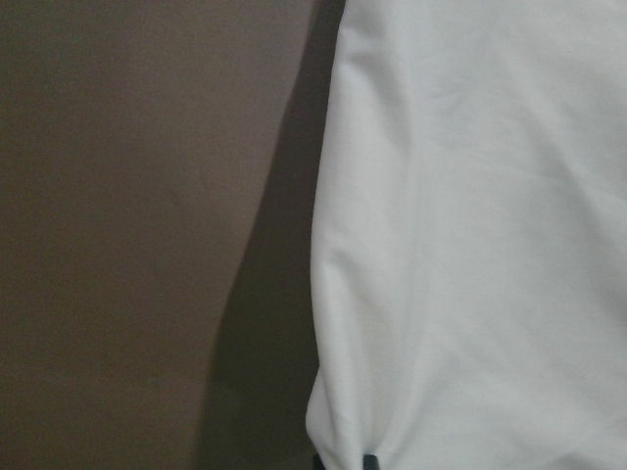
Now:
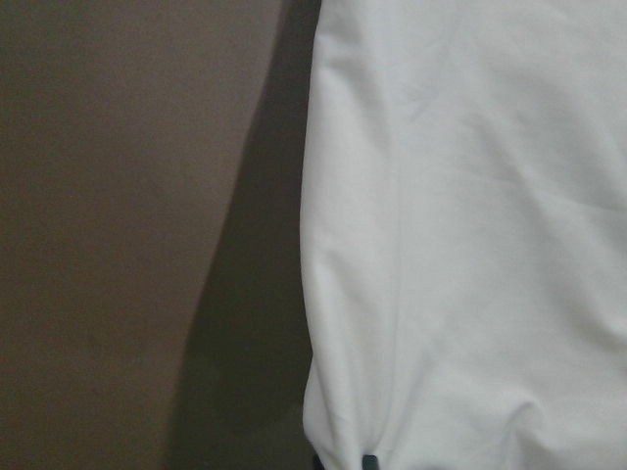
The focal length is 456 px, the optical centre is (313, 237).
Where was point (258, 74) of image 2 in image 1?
[284, 75]
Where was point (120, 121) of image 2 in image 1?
[139, 126]
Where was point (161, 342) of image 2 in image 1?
[179, 362]
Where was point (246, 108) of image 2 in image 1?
[271, 111]
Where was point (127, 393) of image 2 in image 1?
[144, 417]
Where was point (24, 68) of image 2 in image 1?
[39, 70]
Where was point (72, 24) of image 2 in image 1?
[88, 25]
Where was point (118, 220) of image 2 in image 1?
[135, 231]
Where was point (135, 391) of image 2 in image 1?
[152, 415]
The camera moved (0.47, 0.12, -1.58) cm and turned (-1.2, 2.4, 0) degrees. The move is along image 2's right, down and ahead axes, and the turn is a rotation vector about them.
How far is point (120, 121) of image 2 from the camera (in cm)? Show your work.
Match in image 1: (139, 126)
Lens distortion: small
Without the rotation = (139, 126) rotated by (1.2, -2.4, 0) degrees = (116, 114)
Parallax in y = 114 - 121 = -7 px, too small to triangulate
Depth ≈ 19.5 cm
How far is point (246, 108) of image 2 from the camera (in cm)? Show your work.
Match in image 1: (271, 111)
Lens distortion: small
Without the rotation = (271, 111) rotated by (1.2, -2.4, 0) degrees = (251, 100)
Parallax in y = 100 - 108 = -8 px, too small to triangulate
Depth ≈ 20.6 cm
